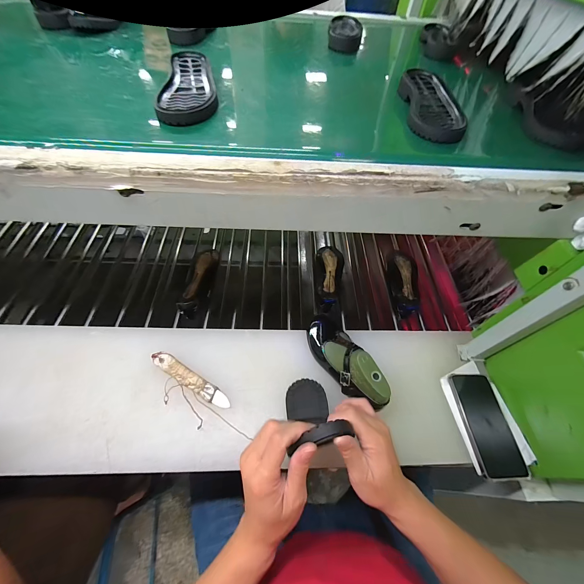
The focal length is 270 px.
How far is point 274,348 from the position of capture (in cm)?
54.1

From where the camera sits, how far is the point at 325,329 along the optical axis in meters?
0.520

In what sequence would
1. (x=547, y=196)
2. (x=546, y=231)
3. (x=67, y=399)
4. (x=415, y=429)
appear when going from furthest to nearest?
(x=415, y=429)
(x=67, y=399)
(x=546, y=231)
(x=547, y=196)

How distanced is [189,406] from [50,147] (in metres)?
0.410

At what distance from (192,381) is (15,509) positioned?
317 millimetres

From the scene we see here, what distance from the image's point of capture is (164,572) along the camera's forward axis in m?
0.879

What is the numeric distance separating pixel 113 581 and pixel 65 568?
589 mm

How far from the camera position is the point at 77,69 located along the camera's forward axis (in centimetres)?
47.6

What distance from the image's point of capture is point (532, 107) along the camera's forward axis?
431 mm

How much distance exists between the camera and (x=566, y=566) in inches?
38.30

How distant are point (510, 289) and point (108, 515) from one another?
2.982 feet

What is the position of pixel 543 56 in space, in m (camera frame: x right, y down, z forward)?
(0.404, -0.379, 0.429)

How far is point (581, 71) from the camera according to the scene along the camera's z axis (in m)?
0.385

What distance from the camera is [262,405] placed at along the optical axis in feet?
1.566

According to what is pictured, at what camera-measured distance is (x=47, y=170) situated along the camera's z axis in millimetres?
294

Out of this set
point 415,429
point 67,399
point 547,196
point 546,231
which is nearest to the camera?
point 547,196

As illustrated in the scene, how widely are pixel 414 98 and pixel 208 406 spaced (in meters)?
0.614

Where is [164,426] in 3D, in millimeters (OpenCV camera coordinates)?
(-211, 221, 439)

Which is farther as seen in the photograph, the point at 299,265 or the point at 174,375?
the point at 299,265

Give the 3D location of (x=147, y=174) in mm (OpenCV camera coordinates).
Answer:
(-164, -134, 303)

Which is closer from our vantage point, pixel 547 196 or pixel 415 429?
pixel 547 196

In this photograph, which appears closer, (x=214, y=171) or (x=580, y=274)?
(x=214, y=171)

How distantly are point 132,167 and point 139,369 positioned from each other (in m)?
0.352
